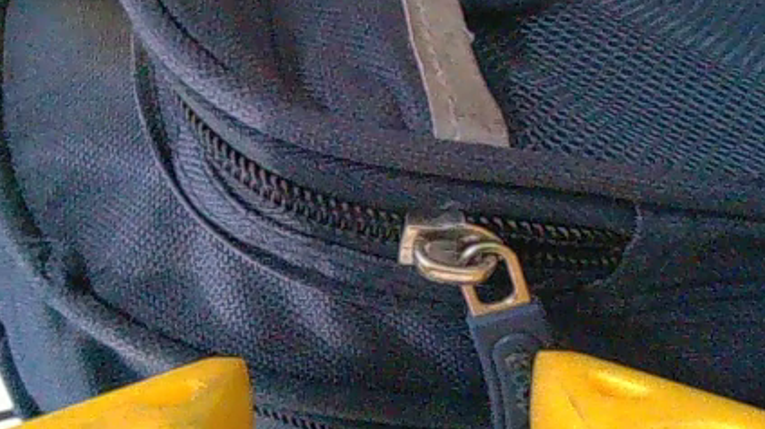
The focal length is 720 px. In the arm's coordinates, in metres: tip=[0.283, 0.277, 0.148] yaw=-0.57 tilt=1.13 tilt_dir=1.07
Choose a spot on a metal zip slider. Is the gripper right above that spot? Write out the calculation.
Metal zip slider: at (453, 246)
Going straight down, the gripper lands at: (401, 420)
Gap right in the picture ~ 0.011 m
Gap up in the picture ~ 0.014 m
Picture right, in the arm's axes = (cos(yaw), sin(yaw)) = (cos(-0.57), sin(-0.57)) = (0.842, -0.540)
Picture up, in the arm's axes = (-sin(yaw), cos(yaw)) = (0.540, 0.842)
Move = gap right * picture right + gap up * picture up = 0.011 * (0.842, -0.540) + 0.014 * (0.540, 0.842) = (0.017, 0.006) m
Goal = tip + move = (0.283, 0.277) + (0.017, 0.006) = (0.300, 0.283) m
Length of the move = sqrt(0.017**2 + 0.006**2) = 0.018 m
Lined up (within 0.02 m)? 0.018 < 0.02, so yes
